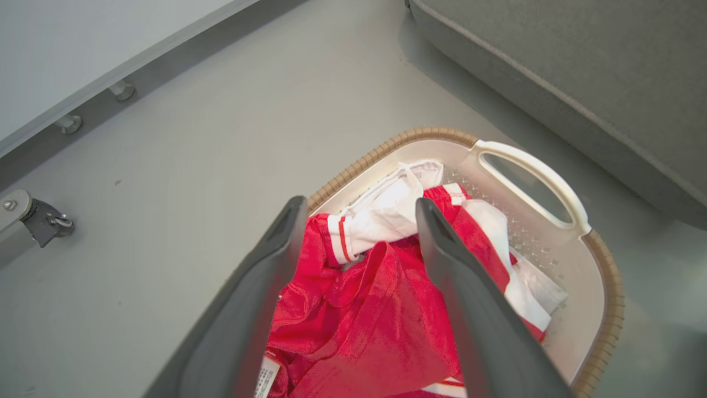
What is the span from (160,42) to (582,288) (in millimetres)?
689

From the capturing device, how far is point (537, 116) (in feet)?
1.21

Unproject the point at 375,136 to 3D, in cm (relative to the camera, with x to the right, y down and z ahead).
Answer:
(3.5, -12.7, 45.5)

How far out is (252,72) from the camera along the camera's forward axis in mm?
508

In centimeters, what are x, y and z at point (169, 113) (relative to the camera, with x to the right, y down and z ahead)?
(-34.5, -18.2, 48.6)

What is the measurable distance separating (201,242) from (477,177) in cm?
39.6

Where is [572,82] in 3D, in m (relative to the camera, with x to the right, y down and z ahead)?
(0.247, -0.146, 0.293)

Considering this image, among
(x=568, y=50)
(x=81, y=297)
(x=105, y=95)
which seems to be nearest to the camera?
(x=568, y=50)

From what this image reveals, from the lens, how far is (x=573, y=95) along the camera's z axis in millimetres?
303

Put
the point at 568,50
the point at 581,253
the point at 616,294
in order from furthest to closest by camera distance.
the point at 568,50, the point at 581,253, the point at 616,294

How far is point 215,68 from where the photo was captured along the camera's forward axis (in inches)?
20.29

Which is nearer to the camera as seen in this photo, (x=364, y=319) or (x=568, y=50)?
(x=364, y=319)

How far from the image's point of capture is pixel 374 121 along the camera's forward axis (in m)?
0.46

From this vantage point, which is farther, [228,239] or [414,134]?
[228,239]

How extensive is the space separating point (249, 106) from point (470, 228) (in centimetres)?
43.9

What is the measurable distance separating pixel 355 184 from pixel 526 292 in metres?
0.21

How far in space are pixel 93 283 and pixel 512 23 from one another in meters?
0.68

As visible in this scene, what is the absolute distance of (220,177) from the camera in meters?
0.44

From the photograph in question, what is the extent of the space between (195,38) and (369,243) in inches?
23.48

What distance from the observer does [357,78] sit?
0.49m

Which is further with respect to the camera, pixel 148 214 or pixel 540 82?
pixel 148 214

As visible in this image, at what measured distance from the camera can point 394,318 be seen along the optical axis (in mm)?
216

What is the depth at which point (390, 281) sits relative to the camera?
0.22 m
